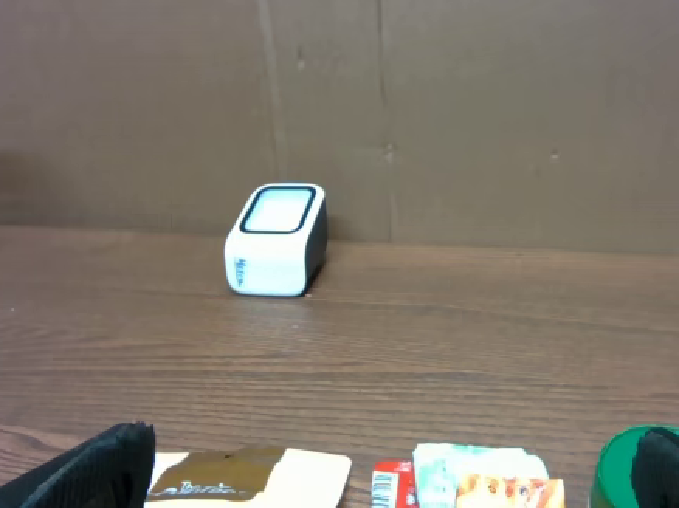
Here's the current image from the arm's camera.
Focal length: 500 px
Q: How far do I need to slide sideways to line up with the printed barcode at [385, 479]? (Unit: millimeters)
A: 7 to the left
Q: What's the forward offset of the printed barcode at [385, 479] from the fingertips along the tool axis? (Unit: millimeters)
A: 152
